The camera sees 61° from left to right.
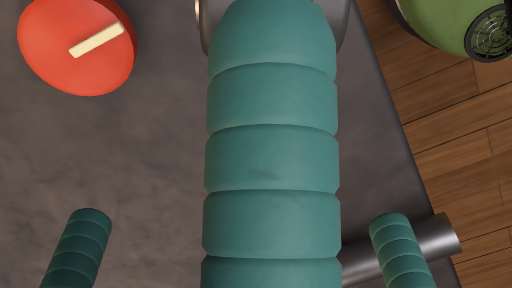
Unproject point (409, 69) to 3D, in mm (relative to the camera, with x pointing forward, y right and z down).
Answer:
(1272, 447, -217)

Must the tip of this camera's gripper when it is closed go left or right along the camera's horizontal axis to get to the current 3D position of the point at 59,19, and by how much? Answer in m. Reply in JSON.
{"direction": "left", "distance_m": 0.150}

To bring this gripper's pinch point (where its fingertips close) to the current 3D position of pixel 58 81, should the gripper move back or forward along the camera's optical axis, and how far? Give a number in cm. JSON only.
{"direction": "forward", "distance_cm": 24.1}

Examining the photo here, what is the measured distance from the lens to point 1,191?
0.48 metres

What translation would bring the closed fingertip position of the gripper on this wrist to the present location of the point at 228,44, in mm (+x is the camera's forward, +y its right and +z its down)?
(-88, 0, -13)

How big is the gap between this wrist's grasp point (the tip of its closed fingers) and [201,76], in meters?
0.28

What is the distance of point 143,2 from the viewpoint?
0.35 metres

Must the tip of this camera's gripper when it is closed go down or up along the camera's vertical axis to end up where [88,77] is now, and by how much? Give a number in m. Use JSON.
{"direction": "up", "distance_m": 0.060}

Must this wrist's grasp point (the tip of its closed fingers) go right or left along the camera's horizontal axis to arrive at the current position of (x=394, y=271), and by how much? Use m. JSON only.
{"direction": "right", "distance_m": 0.045}

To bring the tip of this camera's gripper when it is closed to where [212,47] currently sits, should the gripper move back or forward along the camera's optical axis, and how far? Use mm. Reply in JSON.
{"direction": "back", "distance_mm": 86}

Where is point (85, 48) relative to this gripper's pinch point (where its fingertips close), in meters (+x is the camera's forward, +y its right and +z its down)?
(0.218, -0.133, -0.080)

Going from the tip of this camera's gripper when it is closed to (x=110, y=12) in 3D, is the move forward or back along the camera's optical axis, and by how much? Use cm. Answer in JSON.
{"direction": "forward", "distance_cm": 21.0}

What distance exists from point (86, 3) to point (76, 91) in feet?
0.27

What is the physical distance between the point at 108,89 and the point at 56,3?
0.08 meters

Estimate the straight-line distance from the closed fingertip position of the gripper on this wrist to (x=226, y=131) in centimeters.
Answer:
9.0

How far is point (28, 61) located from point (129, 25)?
9.0 centimetres

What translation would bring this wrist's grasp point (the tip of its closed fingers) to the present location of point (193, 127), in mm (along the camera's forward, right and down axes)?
(304, -59, -20)

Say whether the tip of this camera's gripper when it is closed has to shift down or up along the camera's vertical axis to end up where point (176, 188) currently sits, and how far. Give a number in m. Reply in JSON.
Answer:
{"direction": "down", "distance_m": 0.046}

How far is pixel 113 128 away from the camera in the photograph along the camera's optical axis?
43.2 cm

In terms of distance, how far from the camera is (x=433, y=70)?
127.7 centimetres
